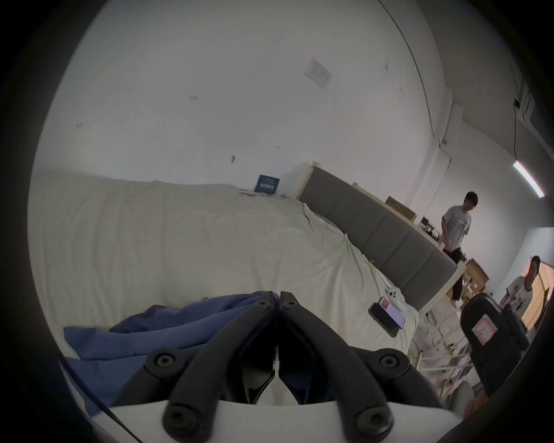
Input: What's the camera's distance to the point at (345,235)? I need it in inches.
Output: 35.5 in
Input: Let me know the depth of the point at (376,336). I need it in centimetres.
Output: 39.3 cm
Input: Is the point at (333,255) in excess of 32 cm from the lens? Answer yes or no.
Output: yes
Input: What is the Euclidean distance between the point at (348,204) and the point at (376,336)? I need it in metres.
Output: 0.724 m
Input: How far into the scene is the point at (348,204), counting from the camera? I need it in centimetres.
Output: 91.9 cm
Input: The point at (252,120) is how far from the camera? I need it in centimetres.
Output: 83.6 cm
